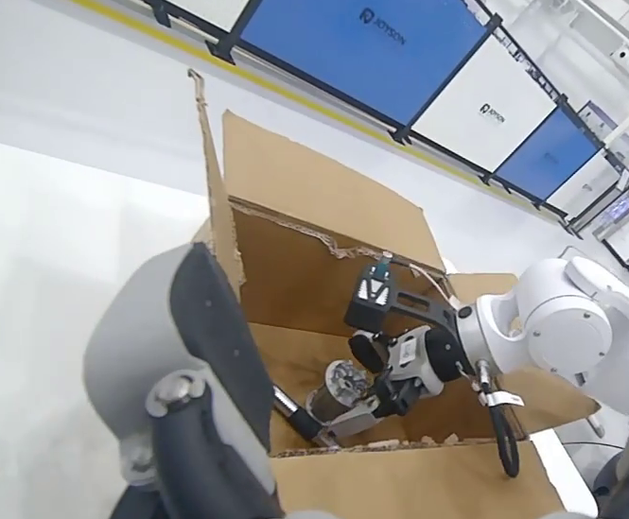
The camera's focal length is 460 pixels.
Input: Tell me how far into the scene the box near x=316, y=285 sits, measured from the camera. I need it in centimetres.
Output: 54.4 centimetres
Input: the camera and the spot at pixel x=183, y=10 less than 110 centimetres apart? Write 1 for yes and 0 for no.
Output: 0
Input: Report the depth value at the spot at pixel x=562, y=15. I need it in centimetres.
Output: 703.6 centimetres
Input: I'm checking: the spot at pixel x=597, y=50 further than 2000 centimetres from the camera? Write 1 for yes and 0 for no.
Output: 0
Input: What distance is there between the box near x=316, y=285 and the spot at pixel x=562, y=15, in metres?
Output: 8.889 metres
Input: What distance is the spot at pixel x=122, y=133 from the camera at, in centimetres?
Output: 170.8 centimetres
